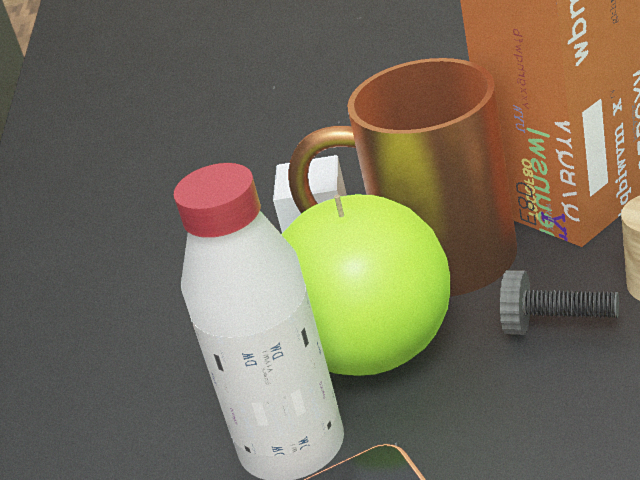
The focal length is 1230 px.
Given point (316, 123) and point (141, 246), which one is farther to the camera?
point (316, 123)

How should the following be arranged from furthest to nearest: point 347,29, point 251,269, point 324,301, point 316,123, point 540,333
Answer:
point 347,29 → point 316,123 → point 540,333 → point 324,301 → point 251,269

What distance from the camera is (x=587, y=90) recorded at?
55.7 cm

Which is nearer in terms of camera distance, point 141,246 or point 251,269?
point 251,269

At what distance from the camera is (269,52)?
2.768ft

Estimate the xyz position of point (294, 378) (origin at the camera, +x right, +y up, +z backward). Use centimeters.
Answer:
(-1.0, -5.5, -48.3)

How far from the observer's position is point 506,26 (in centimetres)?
55.3

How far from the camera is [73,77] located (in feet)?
2.875

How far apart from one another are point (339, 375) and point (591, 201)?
149 millimetres

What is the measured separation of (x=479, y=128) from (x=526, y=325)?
9.1 centimetres

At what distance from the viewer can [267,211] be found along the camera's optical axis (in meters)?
0.681

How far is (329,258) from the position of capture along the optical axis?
511 mm

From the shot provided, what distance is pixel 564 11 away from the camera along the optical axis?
52.8 cm

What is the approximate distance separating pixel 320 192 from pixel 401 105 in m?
0.063

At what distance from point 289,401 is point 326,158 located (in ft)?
0.639

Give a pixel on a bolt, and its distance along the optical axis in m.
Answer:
(548, 303), 0.541 m

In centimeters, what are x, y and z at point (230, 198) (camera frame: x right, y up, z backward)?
(-3.2, 1.5, -44.4)

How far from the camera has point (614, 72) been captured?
567 millimetres
